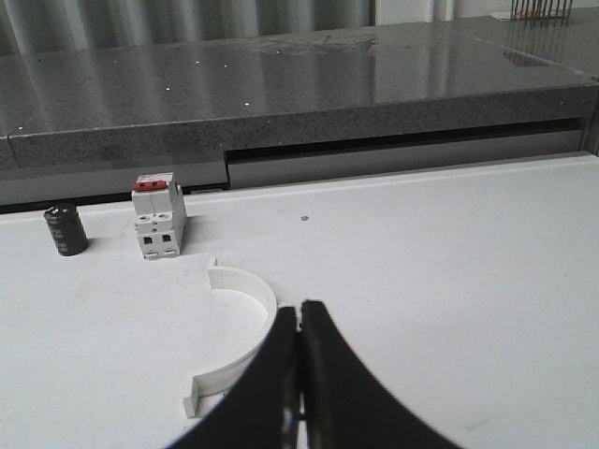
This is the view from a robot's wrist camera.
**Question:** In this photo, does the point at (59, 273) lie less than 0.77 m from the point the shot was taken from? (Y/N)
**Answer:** Y.

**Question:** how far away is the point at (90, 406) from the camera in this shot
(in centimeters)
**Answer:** 31.0 cm.

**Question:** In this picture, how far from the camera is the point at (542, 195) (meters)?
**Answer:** 0.518 m.

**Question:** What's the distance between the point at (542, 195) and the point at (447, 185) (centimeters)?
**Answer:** 10.0 cm.

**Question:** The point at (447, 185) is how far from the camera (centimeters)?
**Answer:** 55.2 cm.

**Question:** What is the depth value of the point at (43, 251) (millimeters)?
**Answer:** 481 mm.

